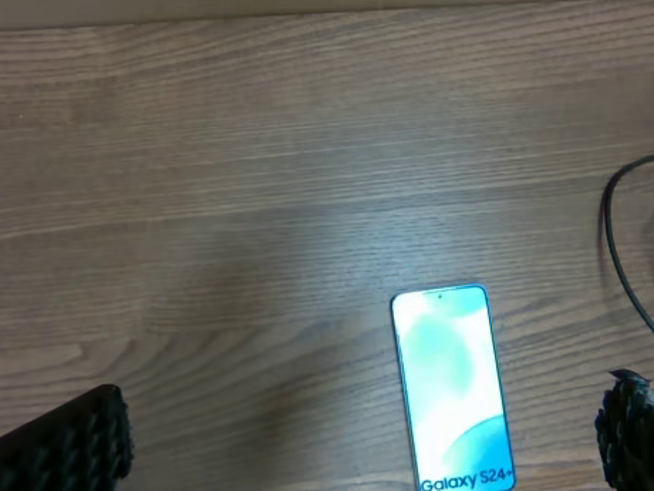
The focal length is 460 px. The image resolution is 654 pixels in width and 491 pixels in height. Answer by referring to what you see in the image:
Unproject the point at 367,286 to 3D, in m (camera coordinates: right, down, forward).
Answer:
(0.032, 0.032, 0.364)

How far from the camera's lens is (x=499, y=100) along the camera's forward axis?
38.2cm

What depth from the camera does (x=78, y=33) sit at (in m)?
0.385

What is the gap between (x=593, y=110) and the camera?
15.04 inches

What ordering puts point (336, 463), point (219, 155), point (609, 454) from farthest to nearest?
point (219, 155), point (336, 463), point (609, 454)

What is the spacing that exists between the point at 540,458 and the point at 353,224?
235mm

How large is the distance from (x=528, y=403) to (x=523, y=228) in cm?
13.9

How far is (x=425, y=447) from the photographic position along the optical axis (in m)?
0.343

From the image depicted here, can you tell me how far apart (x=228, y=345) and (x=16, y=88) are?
0.870 feet

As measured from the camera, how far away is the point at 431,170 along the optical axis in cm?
37.5

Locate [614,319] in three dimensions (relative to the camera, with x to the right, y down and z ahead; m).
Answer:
(0.235, 0.060, 0.362)

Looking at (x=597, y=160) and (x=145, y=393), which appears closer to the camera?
(x=145, y=393)

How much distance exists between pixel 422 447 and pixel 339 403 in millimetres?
71

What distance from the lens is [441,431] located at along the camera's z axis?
34.4cm

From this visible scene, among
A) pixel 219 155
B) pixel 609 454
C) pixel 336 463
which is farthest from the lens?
pixel 219 155

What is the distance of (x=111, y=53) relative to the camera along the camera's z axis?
15.08 inches

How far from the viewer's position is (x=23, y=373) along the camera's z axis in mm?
354

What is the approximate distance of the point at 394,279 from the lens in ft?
1.196

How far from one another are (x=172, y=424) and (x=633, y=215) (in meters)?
0.405

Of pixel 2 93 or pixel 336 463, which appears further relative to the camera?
pixel 2 93

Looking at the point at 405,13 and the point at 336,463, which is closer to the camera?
the point at 336,463

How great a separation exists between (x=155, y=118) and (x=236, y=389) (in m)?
0.222

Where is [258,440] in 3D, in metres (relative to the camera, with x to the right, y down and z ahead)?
(-0.051, 0.147, 0.350)
